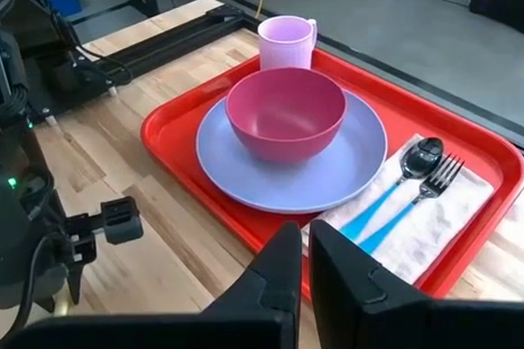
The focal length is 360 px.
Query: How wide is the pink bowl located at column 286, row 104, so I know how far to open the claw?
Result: That'd be about 14.3 centimetres.
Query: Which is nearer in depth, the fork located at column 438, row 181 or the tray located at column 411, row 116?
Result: Should be the fork.
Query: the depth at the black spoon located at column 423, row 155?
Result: 46.3 centimetres, roughly.
